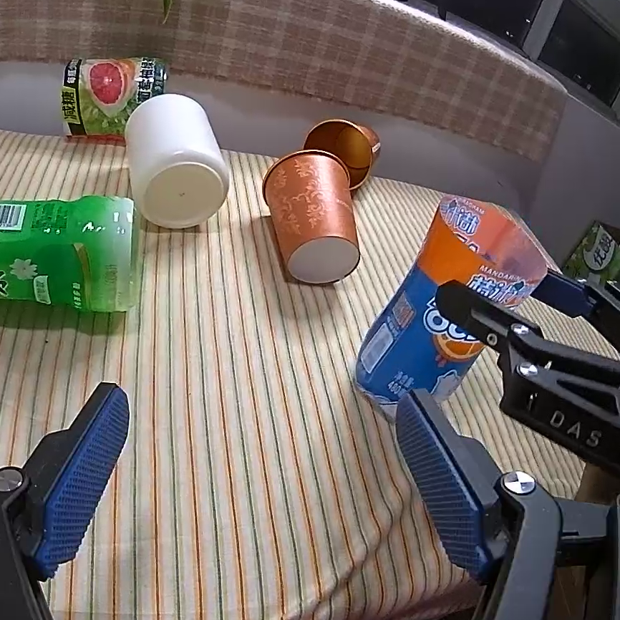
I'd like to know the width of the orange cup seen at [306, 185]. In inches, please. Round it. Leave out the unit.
2
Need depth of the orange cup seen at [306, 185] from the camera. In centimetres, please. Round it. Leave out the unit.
31
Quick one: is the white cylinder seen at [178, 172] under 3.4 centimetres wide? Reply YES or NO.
NO
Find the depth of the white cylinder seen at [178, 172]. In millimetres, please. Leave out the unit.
285
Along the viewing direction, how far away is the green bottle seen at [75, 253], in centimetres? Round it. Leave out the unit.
21
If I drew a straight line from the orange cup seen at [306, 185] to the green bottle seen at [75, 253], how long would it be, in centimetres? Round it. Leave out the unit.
17
